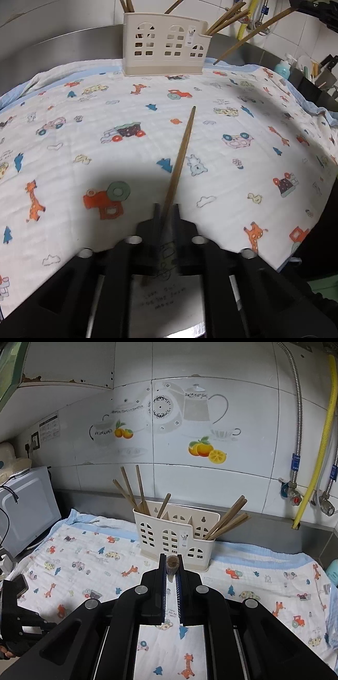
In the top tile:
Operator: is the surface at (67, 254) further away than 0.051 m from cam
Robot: yes
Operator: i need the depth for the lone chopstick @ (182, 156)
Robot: 0.177 m
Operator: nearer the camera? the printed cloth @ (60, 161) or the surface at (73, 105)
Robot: the printed cloth @ (60, 161)
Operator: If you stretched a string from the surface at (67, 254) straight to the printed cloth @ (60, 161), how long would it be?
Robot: 0.101 m
